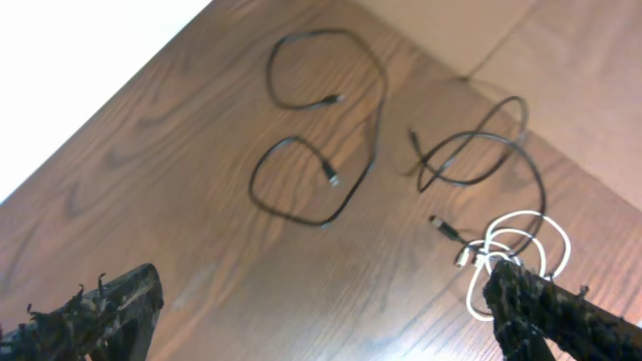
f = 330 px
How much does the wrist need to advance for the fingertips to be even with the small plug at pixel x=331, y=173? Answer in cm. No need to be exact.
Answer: Around 37 cm forward.
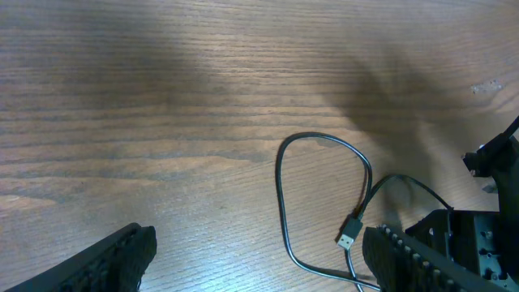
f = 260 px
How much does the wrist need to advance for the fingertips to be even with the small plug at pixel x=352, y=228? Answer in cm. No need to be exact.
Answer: Around 15 cm forward.
